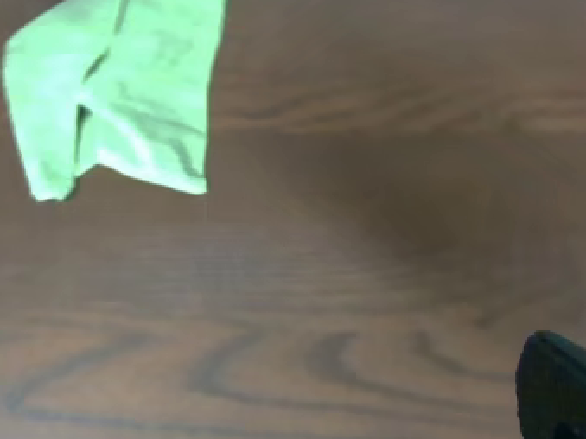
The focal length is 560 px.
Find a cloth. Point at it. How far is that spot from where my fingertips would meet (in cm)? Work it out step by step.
Where the fingertips would meet: at (239, 374), depth: about 9.5 cm
Cloth: at (109, 61), depth: about 53.1 cm
Ahead = object depth - fingertip depth = 53.1 - 9.5 = 43.6 cm
Right of the fingertips: about -12.3 cm
Down from the fingertips: about -13.6 cm
Straight-line distance = sqrt(ahead^2 + right^2 + down^2) = sqrt(43.6^2 + (-12.3)^2 + (-13.6)^2) = 47.3 cm
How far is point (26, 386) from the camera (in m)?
0.410
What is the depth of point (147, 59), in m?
0.537
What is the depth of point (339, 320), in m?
0.438
